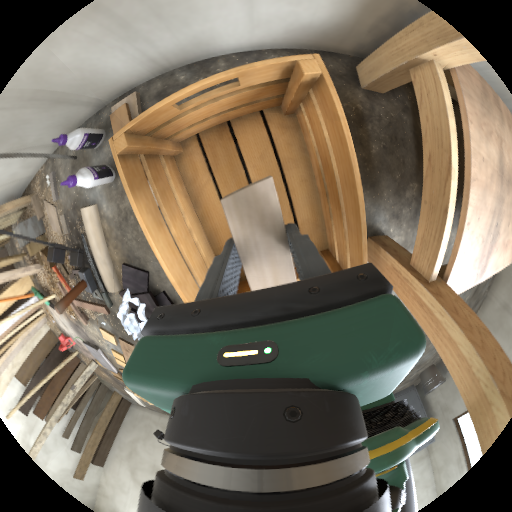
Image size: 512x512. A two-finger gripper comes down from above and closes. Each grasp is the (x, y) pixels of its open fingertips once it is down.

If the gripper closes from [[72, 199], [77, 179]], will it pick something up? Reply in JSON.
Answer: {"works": false, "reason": "misses"}

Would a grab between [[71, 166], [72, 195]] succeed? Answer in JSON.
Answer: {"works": true}

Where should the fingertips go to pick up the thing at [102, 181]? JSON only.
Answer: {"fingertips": [[69, 194], [76, 170]]}

